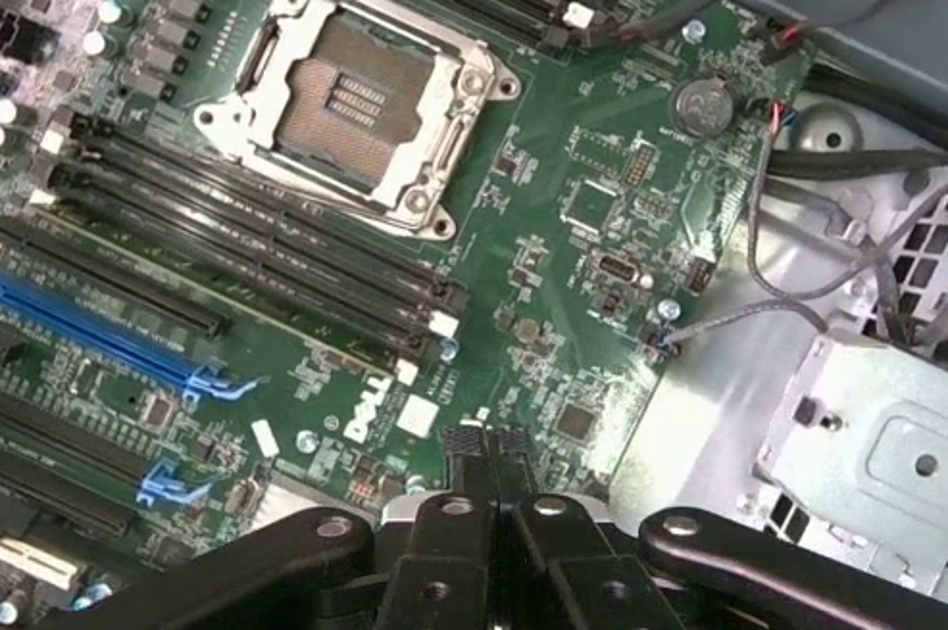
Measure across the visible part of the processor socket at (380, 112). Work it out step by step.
Real size ≈ 8.4 cm
Opposite edges: (249, 52), (462, 150)
Size in pixels = √((462 − 249)² + (150 − 52)²) = 234 px
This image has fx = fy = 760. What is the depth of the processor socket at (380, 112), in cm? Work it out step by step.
Depth = focal length × real size ÷ size in pixels = 760 × 8.4 ÷ 234 = 27.3 cm
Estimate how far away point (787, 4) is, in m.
0.265
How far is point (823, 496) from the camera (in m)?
0.200
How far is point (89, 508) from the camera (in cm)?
27.5
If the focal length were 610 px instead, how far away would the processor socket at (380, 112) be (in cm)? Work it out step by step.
Depth = focal length × real size ÷ size in pixels = 610 × 8.4 ÷ 234 = 21.9 cm
